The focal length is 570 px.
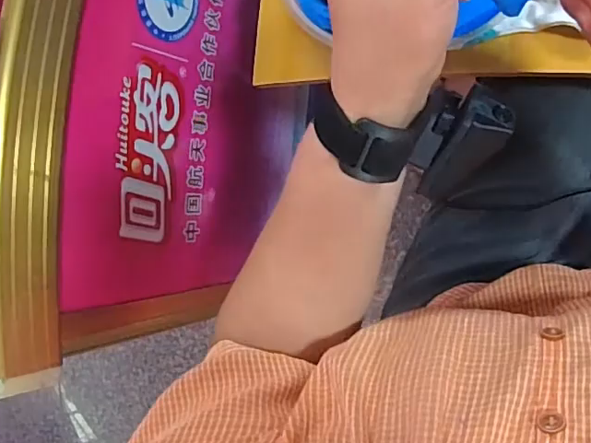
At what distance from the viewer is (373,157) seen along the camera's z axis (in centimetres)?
27.4

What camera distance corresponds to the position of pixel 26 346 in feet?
1.263

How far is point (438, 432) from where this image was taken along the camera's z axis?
0.235 meters

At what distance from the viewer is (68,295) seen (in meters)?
0.441

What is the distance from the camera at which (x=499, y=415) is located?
23.6 cm

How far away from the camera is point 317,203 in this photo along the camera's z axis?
30.9 cm

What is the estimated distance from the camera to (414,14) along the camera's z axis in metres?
0.226

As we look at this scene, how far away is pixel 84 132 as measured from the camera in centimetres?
44.9

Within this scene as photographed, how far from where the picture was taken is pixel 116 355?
1.241 meters
